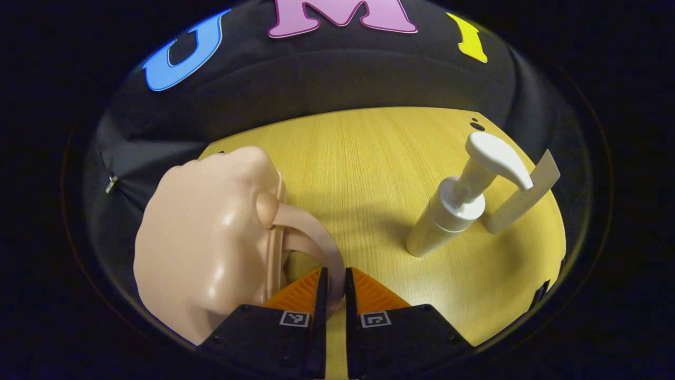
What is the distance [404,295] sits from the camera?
16.1 cm

